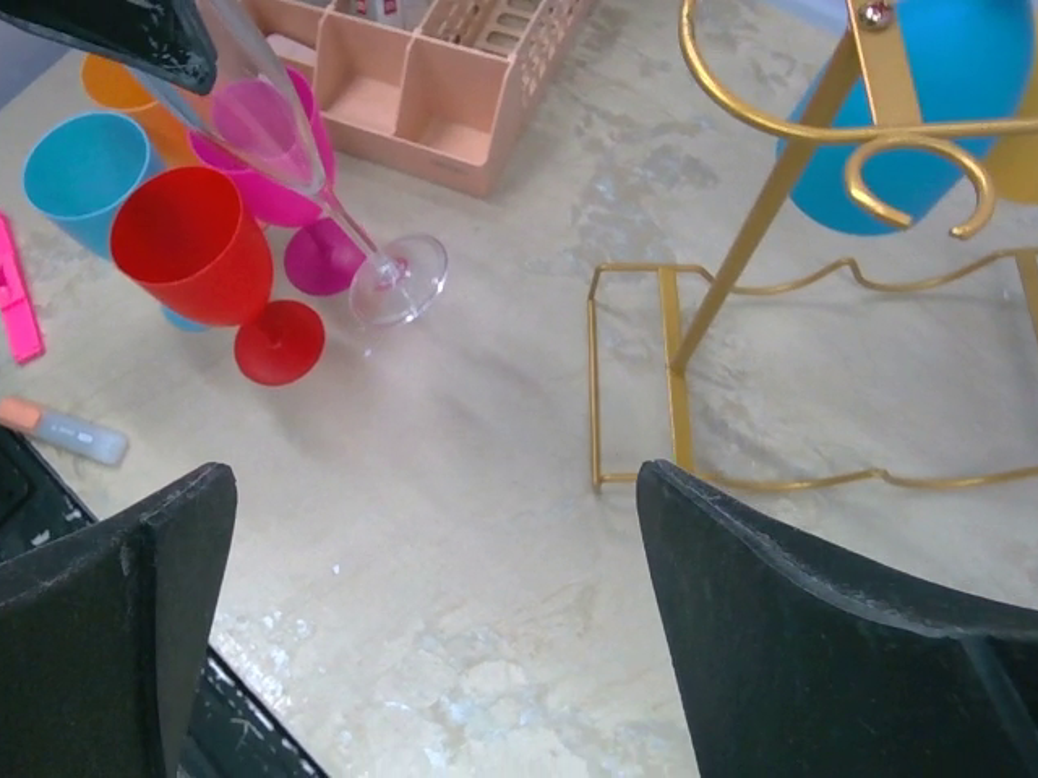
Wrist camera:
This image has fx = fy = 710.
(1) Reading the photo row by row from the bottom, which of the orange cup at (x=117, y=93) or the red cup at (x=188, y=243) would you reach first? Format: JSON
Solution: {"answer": "the red cup"}
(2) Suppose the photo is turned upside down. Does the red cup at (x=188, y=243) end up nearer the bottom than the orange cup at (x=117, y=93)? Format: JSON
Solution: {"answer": "no"}
